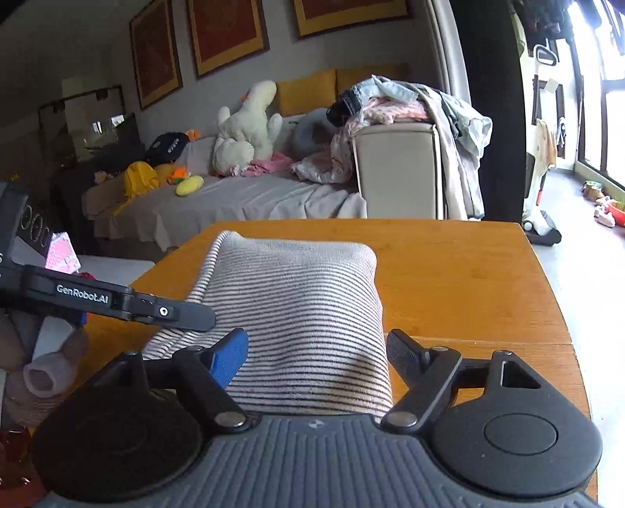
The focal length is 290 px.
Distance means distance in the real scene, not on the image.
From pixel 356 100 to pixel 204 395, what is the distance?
845 mm

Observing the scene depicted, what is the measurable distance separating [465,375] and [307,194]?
36.14 inches

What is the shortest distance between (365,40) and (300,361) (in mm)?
1696

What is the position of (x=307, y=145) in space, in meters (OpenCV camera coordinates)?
(-0.042, -0.590, 1.355)

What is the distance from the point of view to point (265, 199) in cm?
103.6

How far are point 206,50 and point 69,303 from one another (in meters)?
2.302

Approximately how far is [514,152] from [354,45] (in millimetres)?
1014

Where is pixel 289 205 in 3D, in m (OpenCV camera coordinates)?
(-0.089, -0.201, 0.965)

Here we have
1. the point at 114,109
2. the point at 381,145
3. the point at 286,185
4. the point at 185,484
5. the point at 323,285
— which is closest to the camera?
the point at 185,484

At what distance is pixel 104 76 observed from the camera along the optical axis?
1.968 m

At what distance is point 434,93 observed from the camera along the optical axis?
746 millimetres

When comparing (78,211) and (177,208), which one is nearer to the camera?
(177,208)

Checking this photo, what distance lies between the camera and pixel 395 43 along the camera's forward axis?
1176mm

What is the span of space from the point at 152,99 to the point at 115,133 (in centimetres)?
58.6

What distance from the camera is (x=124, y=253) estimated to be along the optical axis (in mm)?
1767

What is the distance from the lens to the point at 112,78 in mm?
2048

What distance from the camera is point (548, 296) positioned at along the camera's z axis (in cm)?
23.1

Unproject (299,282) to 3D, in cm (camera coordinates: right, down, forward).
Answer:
(-1.1, 1.1, 19.6)

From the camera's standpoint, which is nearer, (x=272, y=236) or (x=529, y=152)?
(x=272, y=236)

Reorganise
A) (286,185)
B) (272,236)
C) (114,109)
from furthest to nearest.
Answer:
(114,109)
(286,185)
(272,236)

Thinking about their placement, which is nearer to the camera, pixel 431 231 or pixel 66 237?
pixel 431 231

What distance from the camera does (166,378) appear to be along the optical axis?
0.261 ft

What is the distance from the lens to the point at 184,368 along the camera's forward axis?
0.079 meters
